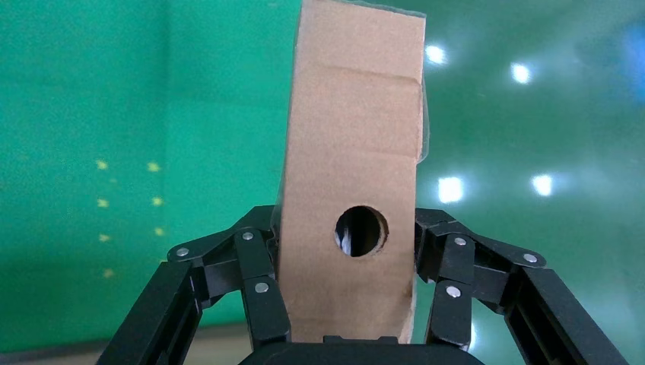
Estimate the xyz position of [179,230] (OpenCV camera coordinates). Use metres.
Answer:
(-0.233, 0.072, 0.533)

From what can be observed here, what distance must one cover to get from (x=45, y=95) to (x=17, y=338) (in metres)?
0.348

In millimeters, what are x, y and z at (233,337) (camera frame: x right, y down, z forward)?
(-138, 228, 498)

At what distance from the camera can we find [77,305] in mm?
472

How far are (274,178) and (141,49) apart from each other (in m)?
0.313

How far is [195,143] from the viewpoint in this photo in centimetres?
56.7

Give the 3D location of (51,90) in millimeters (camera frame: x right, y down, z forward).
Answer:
(-419, -147, 504)

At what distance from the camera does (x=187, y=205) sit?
54.5 centimetres

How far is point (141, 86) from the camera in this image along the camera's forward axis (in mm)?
549

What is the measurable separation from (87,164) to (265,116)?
293 millimetres

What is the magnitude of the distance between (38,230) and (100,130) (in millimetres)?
169

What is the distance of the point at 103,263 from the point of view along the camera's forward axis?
49.0cm

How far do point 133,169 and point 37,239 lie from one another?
6.16 inches

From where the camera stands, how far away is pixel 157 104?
554 millimetres

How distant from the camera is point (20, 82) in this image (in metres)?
0.493

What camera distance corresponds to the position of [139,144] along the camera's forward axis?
1.753 feet

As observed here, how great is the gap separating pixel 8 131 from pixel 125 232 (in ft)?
0.711

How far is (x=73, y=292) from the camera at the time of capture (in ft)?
1.550
